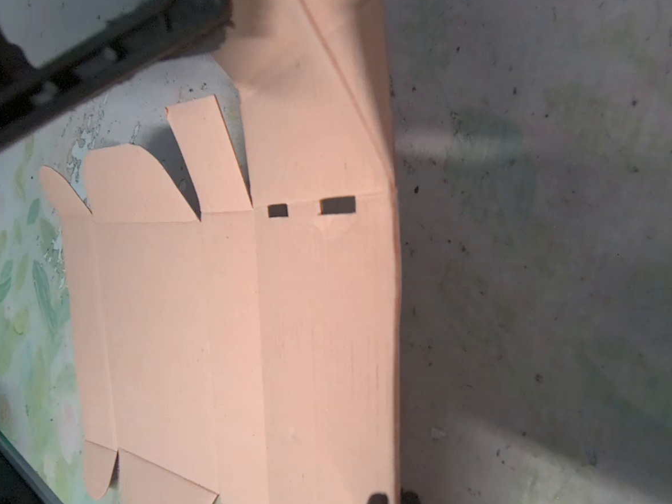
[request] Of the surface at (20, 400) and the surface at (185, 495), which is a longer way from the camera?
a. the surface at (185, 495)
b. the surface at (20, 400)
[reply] b
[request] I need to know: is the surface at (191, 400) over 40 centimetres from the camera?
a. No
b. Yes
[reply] a
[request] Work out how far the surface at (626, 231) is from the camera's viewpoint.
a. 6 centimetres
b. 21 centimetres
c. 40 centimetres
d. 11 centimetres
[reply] d
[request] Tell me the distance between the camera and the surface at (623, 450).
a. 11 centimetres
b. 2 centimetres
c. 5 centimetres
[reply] a
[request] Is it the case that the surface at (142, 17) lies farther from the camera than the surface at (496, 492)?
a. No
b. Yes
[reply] a
